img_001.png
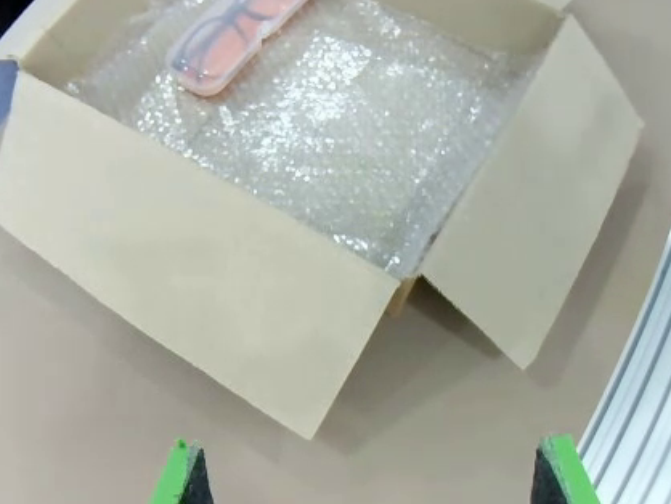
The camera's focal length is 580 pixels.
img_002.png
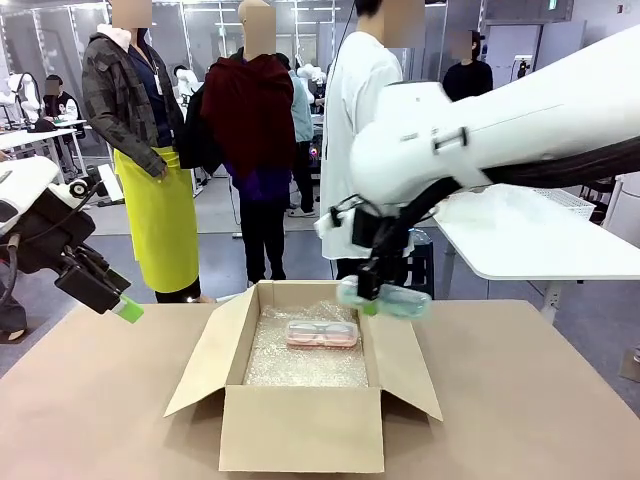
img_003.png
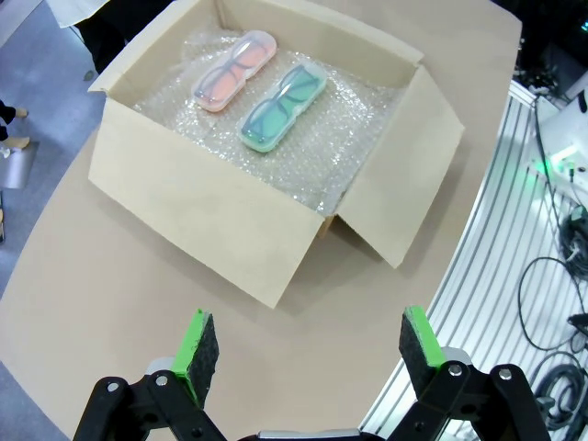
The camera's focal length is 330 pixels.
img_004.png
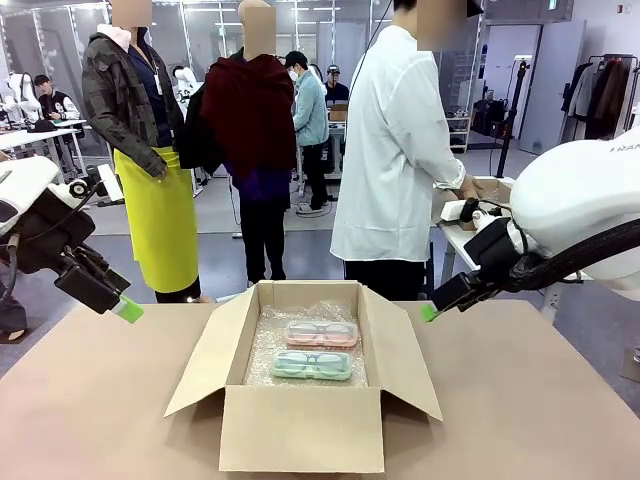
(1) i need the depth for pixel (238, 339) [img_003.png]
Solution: 16 in
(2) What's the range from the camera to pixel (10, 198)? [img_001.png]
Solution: 17 in
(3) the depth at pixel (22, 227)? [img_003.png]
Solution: 56 in
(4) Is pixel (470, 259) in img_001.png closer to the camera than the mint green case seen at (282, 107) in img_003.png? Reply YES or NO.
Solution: YES
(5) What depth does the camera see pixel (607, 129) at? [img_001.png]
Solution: 16 in
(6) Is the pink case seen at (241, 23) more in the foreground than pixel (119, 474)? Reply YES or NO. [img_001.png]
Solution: NO
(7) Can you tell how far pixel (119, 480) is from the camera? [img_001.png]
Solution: 16 in
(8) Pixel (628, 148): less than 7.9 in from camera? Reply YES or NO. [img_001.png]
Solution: NO
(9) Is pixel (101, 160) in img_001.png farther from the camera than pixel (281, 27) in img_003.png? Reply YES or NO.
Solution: NO
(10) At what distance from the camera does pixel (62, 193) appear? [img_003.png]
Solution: 18 in
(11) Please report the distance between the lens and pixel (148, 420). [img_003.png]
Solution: 3 in
